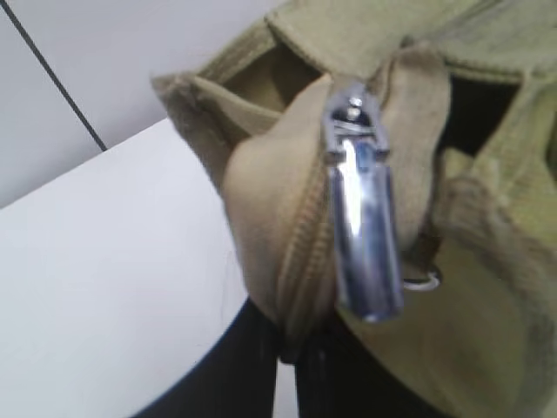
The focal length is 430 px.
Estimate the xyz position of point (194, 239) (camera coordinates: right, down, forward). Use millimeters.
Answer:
(-67, 35, 339)

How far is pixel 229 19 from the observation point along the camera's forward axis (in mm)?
483

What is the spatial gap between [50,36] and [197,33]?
147mm

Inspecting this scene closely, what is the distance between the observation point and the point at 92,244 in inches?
14.30

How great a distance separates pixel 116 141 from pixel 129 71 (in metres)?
0.079

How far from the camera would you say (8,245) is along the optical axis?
388 millimetres

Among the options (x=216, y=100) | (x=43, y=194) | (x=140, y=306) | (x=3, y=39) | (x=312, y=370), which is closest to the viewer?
(x=312, y=370)

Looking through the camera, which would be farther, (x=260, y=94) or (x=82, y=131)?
(x=82, y=131)

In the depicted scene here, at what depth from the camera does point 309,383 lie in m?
0.071

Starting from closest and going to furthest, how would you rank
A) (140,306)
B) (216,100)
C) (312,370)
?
(312,370), (216,100), (140,306)

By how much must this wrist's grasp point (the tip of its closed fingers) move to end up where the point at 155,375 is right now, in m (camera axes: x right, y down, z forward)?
(-0.080, 0.083, 0.152)

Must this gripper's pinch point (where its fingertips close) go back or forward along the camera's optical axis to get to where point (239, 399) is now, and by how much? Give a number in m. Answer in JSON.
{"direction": "back", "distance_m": 0.055}

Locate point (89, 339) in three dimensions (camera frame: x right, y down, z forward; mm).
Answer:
(-133, 101, 302)

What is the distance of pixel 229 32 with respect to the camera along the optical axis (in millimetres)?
491

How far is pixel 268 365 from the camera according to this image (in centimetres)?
7.6

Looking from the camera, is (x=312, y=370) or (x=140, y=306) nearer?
(x=312, y=370)

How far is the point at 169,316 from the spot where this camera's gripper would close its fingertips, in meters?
0.201

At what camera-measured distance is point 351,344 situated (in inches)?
3.29

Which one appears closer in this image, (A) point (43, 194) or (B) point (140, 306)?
(B) point (140, 306)

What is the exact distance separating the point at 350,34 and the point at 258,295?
0.262 feet

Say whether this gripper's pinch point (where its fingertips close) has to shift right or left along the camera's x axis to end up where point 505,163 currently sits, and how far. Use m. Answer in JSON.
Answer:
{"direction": "right", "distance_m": 0.041}

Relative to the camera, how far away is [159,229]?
35.5 centimetres

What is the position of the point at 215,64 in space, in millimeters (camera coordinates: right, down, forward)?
(-18, -37, 121)

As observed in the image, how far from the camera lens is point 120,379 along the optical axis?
10.91 inches

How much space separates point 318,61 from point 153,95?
0.396 meters

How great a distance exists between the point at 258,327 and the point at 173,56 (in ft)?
1.411

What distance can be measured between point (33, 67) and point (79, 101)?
52mm
